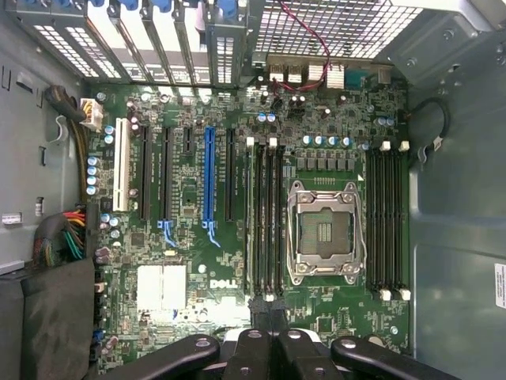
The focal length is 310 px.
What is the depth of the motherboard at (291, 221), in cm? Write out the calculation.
Real size ≈ 30.4 cm
Edges: (99, 228), (407, 217)
Size in the image = √((407 − 99)² + (228 − 217)²) = 308 px
Distance = focal length × real size / size in the image = 310 × 30.4 / 308 = 30.6 cm
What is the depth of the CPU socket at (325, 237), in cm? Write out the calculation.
Real size ≈ 8.3 cm
Edges: (325, 191), (326, 275)
Size in the image = √((326 − 325)² + (275 − 191)²) = 84 px
Distance = focal length × real size / size in the image = 310 × 8.3 / 84 = 30.6 cm
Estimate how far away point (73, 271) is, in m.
0.23
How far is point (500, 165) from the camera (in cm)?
21.8
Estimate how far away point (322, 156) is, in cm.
31.7
